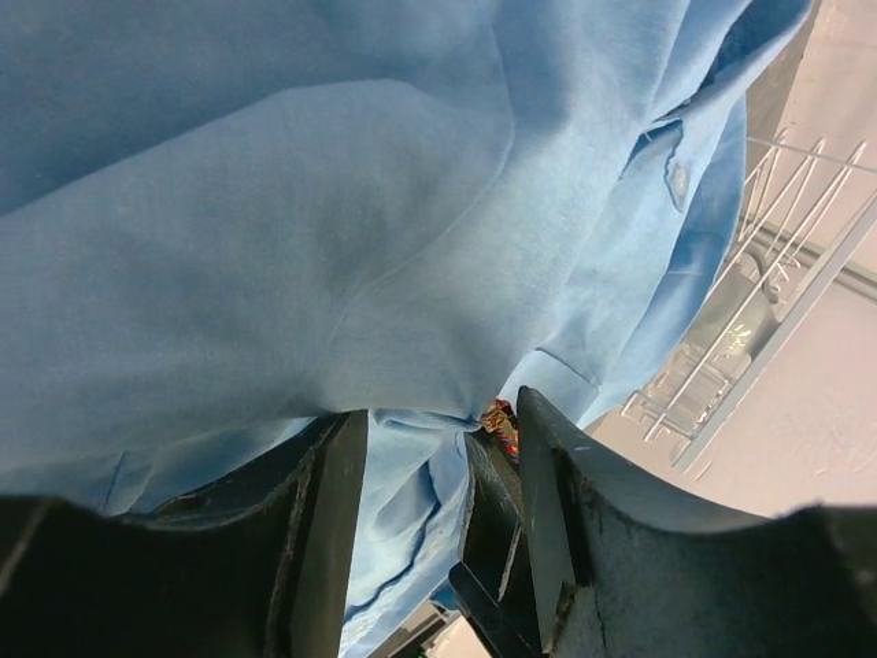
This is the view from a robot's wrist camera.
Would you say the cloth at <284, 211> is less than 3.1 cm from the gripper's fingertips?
No

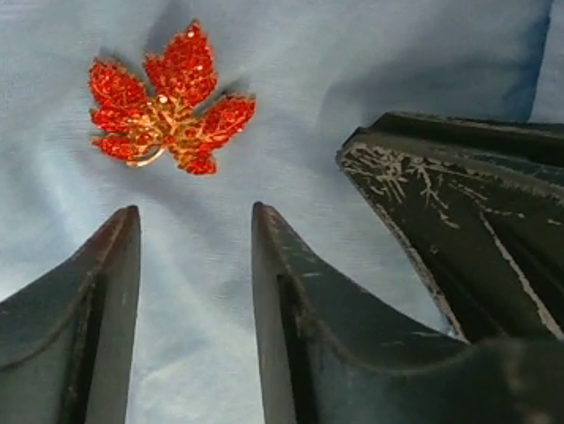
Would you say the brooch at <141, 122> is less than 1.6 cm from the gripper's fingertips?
No

